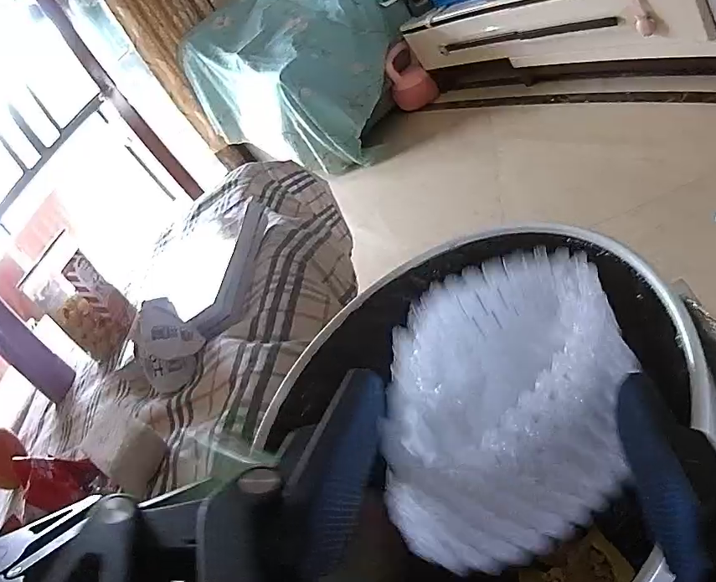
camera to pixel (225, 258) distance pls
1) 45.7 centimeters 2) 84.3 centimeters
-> 1
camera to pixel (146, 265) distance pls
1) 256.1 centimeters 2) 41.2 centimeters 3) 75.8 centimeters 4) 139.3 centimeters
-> 3
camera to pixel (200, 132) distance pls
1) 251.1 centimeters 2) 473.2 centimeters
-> 1
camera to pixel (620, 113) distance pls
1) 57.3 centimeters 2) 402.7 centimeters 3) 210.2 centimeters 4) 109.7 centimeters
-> 4
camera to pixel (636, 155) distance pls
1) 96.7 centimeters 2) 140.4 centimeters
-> 1
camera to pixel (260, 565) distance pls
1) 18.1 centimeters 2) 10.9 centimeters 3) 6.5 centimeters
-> 3
